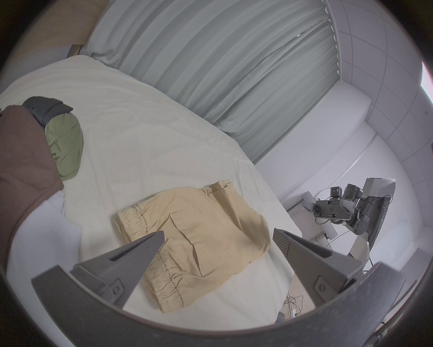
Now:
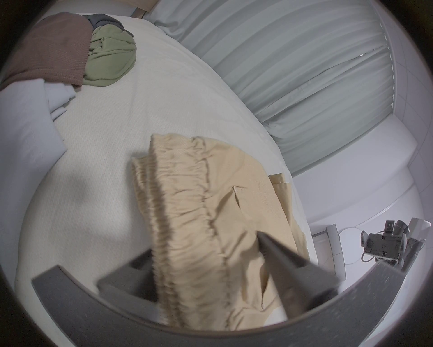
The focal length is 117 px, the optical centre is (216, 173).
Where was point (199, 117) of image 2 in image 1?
[142, 165]
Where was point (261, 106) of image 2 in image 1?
[208, 109]
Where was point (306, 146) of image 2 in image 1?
[260, 132]
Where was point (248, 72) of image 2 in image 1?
[188, 81]
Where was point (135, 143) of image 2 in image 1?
[110, 209]
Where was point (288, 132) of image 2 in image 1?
[240, 125]
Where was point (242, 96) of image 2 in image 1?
[188, 104]
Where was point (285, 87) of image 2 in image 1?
[227, 86]
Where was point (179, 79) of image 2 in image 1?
[120, 133]
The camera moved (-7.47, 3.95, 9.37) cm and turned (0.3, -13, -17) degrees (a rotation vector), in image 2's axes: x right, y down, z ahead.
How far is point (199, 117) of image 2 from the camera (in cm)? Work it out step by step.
Same point in image 1: (142, 165)
Lens distortion: too large to triangulate
Depth by eye ≈ 19.4 cm
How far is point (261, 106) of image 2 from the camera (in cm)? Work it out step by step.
Same point in image 1: (208, 109)
Lens distortion: too large to triangulate
Depth by eye ≈ 106.9 cm
